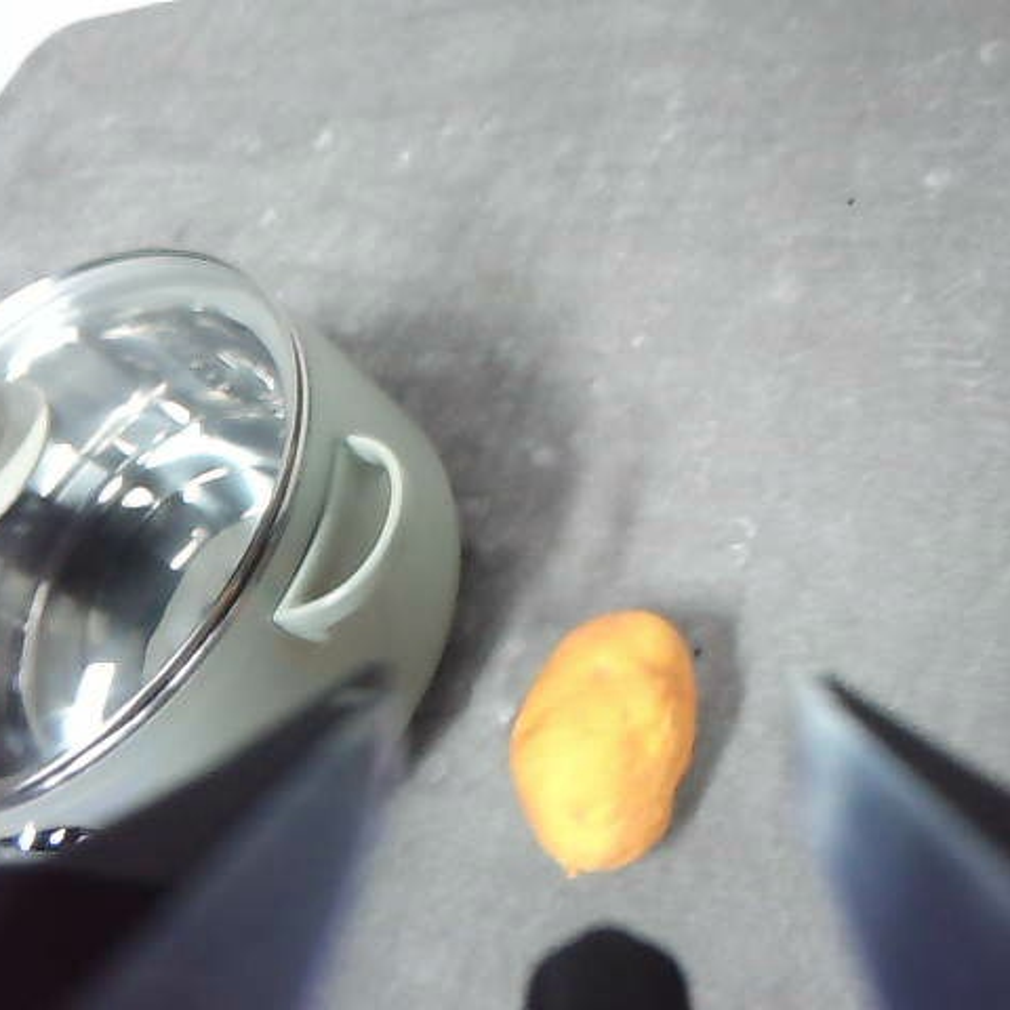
(1) Check whether the width of the potato at (607, 737) is under 10 centimetres.
Solution: yes
